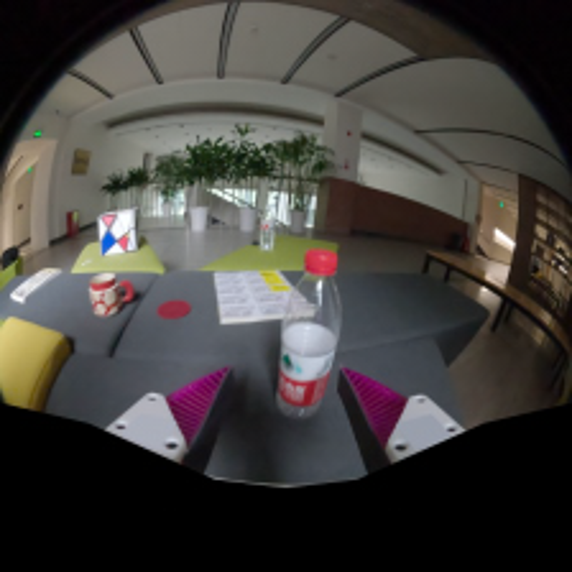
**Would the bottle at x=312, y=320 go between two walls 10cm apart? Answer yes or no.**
Yes.

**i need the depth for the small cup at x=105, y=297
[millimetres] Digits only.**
410

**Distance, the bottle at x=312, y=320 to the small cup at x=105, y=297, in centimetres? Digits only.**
50

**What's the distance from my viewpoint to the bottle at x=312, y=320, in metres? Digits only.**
0.23

